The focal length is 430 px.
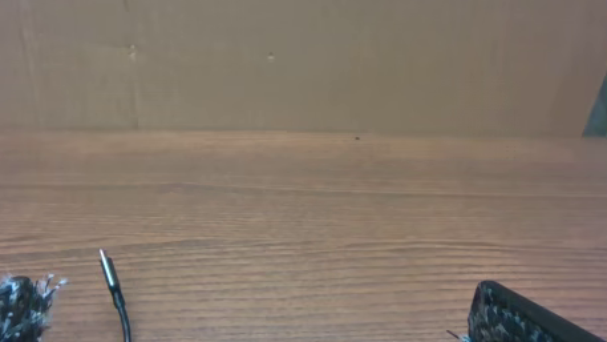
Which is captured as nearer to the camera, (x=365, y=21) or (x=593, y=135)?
(x=365, y=21)

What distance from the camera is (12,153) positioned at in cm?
53.1

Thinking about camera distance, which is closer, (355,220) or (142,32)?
(355,220)

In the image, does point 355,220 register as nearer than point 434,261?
No

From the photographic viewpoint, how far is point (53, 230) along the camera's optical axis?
1.316ft

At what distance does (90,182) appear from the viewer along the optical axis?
48.3 cm

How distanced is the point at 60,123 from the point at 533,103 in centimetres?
69.9

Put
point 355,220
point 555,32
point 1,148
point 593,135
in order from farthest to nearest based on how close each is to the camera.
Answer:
point 593,135 > point 555,32 > point 1,148 > point 355,220

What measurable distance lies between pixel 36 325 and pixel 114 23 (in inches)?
21.77

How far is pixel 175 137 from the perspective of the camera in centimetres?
60.2

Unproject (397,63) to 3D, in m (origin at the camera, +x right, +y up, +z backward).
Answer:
(0.131, 0.151, -0.610)

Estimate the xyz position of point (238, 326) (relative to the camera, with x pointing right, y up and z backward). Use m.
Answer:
(-0.049, -0.114, -0.322)

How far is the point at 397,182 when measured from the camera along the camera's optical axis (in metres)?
0.525

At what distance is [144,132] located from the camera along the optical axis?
610 millimetres

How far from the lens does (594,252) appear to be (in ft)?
1.410

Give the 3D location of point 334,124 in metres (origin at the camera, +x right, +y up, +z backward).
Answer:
(0.044, 0.070, -0.647)

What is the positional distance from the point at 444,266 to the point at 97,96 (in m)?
0.503

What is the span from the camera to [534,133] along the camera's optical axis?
675 mm

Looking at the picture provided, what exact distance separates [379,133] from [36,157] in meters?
0.473

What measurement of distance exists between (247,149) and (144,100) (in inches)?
6.86

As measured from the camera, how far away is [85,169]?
0.507 meters

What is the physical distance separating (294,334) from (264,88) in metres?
0.378

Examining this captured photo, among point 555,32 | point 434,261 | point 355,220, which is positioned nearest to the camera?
point 434,261
